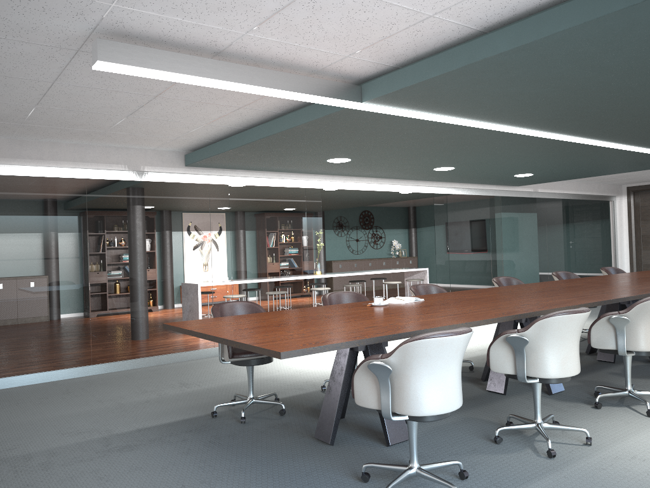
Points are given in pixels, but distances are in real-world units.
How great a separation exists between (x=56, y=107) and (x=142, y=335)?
100 inches

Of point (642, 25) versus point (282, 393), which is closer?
point (642, 25)

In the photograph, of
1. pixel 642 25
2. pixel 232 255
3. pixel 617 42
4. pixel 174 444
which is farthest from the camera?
pixel 232 255

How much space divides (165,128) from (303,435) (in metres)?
2.82

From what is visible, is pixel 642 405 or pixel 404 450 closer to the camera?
pixel 404 450

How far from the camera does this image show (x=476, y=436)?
10.8ft

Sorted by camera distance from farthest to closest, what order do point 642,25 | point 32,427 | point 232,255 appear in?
1. point 232,255
2. point 32,427
3. point 642,25

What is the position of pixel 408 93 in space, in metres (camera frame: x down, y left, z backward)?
(-0.90, -0.50, -3.36)

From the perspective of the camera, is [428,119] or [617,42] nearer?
[617,42]

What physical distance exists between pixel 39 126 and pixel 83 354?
2153 mm

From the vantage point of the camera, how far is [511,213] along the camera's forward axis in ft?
30.5

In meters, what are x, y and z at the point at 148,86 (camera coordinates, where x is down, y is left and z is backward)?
(-1.00, 1.12, -3.58)

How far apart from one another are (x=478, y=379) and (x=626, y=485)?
2.11 m

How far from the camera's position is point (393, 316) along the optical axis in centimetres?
339

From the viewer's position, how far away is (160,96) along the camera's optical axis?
380 cm

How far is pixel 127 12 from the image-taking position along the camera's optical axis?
2.47m

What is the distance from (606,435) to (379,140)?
9.15 feet

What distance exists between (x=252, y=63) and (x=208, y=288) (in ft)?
11.1

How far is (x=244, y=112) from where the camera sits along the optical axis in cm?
433

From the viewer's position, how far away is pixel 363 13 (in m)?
2.57

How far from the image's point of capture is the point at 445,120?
4.06 meters

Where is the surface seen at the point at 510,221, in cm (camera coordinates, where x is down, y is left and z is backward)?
(-37, -305, -927)

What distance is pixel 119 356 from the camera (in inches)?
218
